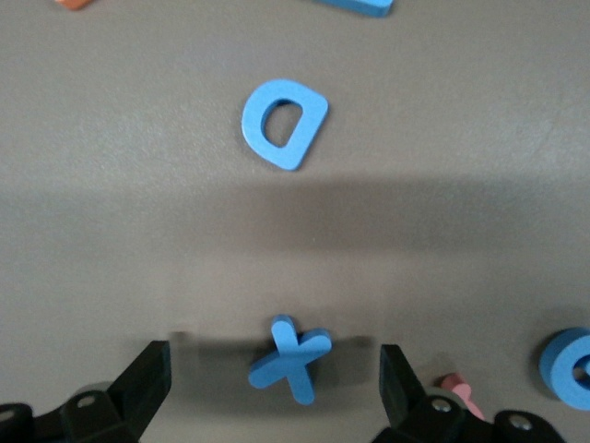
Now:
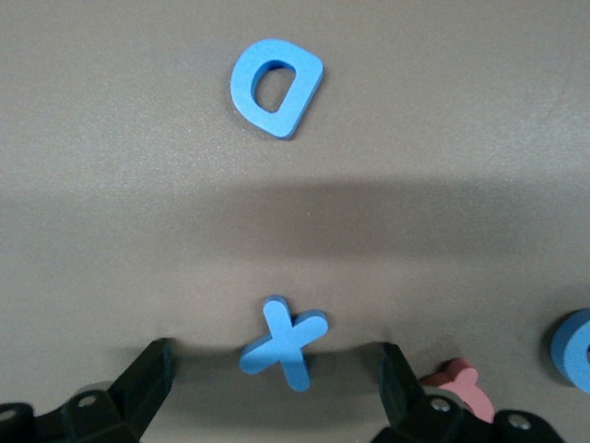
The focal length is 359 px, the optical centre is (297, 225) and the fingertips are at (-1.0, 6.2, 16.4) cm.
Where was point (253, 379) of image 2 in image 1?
[260, 392]
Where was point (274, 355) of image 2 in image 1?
[281, 371]
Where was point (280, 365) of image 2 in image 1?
[287, 380]
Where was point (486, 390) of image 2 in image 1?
[478, 404]
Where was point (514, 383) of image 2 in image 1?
[505, 397]
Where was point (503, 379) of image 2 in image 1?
[495, 394]
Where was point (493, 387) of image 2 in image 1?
[485, 401]
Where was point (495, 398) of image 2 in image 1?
[487, 411]
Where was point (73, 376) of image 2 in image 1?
[83, 371]
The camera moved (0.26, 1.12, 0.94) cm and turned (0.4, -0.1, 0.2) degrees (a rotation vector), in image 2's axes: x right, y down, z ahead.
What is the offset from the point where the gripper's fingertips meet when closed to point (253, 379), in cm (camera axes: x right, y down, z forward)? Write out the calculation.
Match in image 1: (260, 392)
Lens distortion: small
Corrected for the turn = (260, 392) rotated by (-0.4, 0.1, -0.2) degrees = (261, 395)
Shift in y = 395 - 379 = 16 px
Pixels from centre = 395 - 225 = 170 px
Depth = (focal length * move down - pixels from centre * move ahead) / shift = (359 * 1.12 - 170 * 0.94) / 16 = (402.08 - 159.8) / 16 = 242.28 / 16 = 15.1 cm
Right of the camera = (x - centre x) * depth / focal length = (253 - 297) * 15.1 / 359 = -1.9 cm
Down from the camera = (y - centre y) * depth / focal length = (379 - 225) * 15.1 / 359 = 6.5 cm
From the fingertips = (right, down, depth) - fingertips = (-1.9, 6.5, 15.1) - (-1.0, 6.2, 16.4) = (-0.9, 0.3, -1.3) cm
Between the fingers? yes
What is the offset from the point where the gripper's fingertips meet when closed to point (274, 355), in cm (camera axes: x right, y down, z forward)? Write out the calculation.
Match in image 1: (281, 371)
Lens distortion: small
Corrected for the turn = (281, 371) rotated by (-0.4, 0.1, -0.2) degrees = (282, 374)
Shift in y = 374 - 355 = 19 px
Pixels from centre = 374 - 225 = 149 px
Depth = (focal length * move down - pixels from centre * move ahead) / shift = (359 * 1.12 - 149 * 0.94) / 19 = (402.08 - 140.06) / 19 = 262.02 / 19 = 13.8 cm
Right of the camera = (x - centre x) * depth / focal length = (274 - 297) * 13.8 / 359 = -0.9 cm
Down from the camera = (y - centre y) * depth / focal length = (355 - 225) * 13.8 / 359 = 5.0 cm
From the fingertips = (right, down, depth) - fingertips = (-0.9, 5.0, 13.8) - (-1.0, 6.2, 16.4) = (0.1, -1.2, -2.6) cm
Between the fingers? maybe
